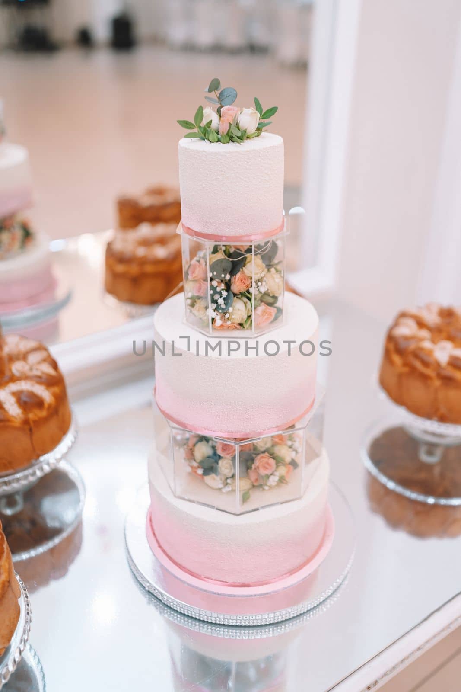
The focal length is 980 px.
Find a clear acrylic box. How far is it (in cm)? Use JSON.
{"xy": [241, 463], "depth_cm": 136.5}
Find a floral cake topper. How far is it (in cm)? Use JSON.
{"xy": [227, 117], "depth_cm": 123.2}
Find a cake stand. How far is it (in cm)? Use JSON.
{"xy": [241, 598], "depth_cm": 142.3}
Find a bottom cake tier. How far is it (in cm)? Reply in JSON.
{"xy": [240, 533], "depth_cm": 137.7}
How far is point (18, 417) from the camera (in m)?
1.464
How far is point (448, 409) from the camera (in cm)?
161.5
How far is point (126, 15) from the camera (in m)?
2.057
